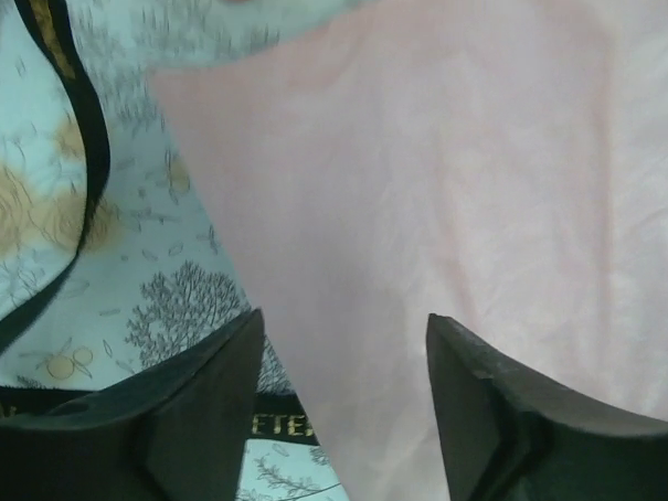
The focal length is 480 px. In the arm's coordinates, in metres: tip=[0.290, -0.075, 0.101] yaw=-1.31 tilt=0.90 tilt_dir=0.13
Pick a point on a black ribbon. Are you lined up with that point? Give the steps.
Black ribbon: pixel (282, 424)
Spot straight below the gripper: (319, 307)
Error right in the image ≈ -0.017 m
Error up in the image ≈ -0.056 m
Image right, in the arm's axes = (cos(yaw), sin(yaw)) = (cos(-1.31), sin(-1.31)) = (0.258, -0.966)
Image up, in the arm's axes = (-sin(yaw), cos(yaw)) = (0.966, 0.258)
Move = error right * image right + error up * image up = -0.017 * (0.258, -0.966) + (-0.056) * (0.966, 0.258) = (-0.058, 0.002) m
Goal = tip + move = (0.290, -0.075) + (-0.058, 0.002) = (0.232, -0.073) m
Length of the move = sqrt((-0.058)^2 + 0.002^2) = 0.058 m
Lined up (within 0.02 m)? 0.058 >= 0.02, so no
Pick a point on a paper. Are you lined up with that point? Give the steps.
Paper: pixel (464, 159)
Spot straight below the gripper: (319, 307)
Error right in the image ≈ 0.072 m
Error up in the image ≈ 0.074 m
Image right, in the arm's axes = (cos(yaw), sin(yaw)) = (cos(-1.31), sin(-1.31)) = (0.258, -0.966)
Image up, in the arm's axes = (-sin(yaw), cos(yaw)) = (0.966, 0.258)
Move = error right * image right + error up * image up = 0.072 * (0.258, -0.966) + 0.074 * (0.966, 0.258) = (0.090, -0.050) m
Goal = tip + move = (0.290, -0.075) + (0.090, -0.050) = (0.380, -0.125) m
Length of the move = sqrt(0.090^2 + (-0.050)^2) = 0.103 m
Lined up (within 0.02 m)? 0.103 >= 0.02, so no
